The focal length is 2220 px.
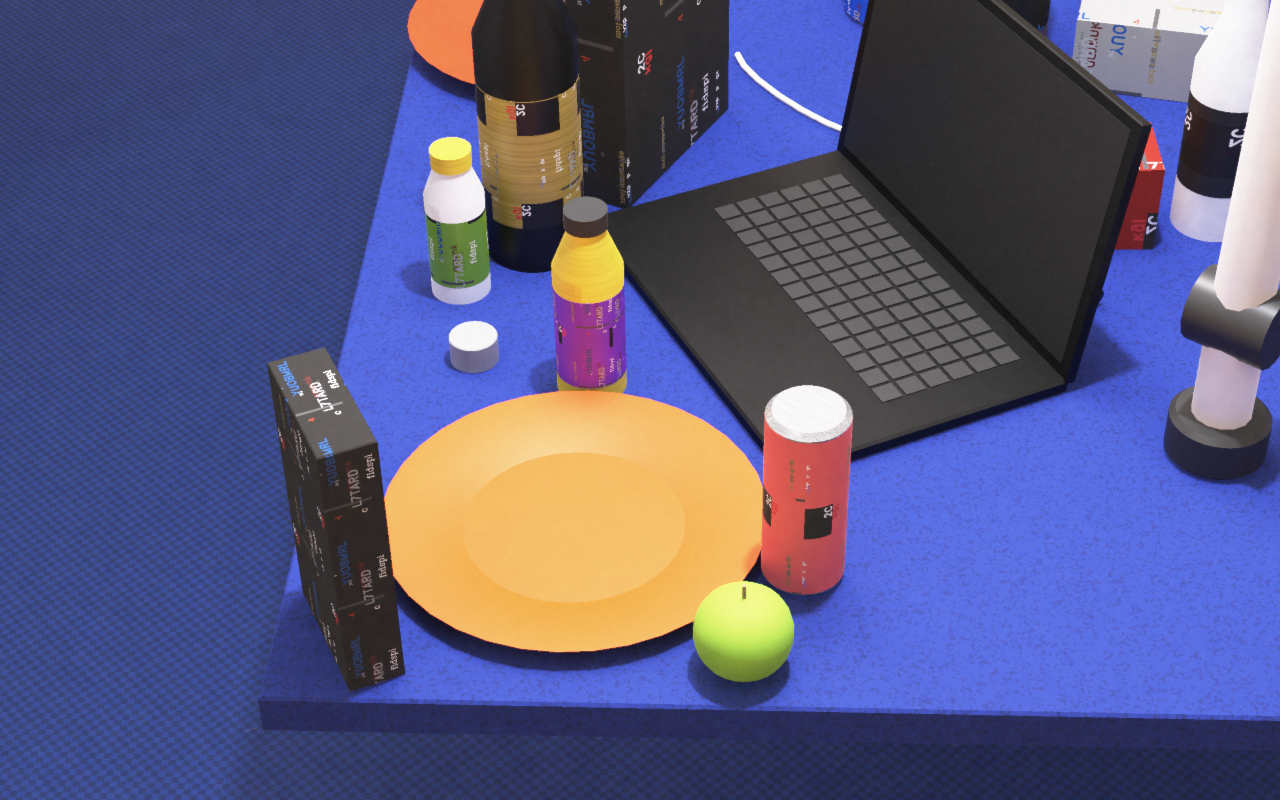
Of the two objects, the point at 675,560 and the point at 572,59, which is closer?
the point at 675,560

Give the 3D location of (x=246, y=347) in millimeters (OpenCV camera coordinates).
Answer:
(-522, -70, 2950)

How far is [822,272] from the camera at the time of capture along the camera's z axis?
5.420 ft

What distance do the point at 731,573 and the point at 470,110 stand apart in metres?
0.612

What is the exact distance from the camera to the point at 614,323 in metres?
1.518

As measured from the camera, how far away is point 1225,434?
1.464 meters

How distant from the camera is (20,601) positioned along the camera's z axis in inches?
101.64

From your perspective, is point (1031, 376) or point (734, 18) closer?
point (1031, 376)

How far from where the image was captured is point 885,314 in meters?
1.609

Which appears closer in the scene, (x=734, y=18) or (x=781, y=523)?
(x=781, y=523)

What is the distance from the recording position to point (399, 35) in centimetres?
358.3

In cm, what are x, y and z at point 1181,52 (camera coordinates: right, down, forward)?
(44.4, -28.5, 182.2)

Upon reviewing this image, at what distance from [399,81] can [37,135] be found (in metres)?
0.556

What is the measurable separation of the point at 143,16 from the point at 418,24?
1843mm

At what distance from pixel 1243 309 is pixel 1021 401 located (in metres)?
0.187

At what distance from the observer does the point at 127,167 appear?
3294 millimetres

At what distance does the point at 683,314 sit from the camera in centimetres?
161.5
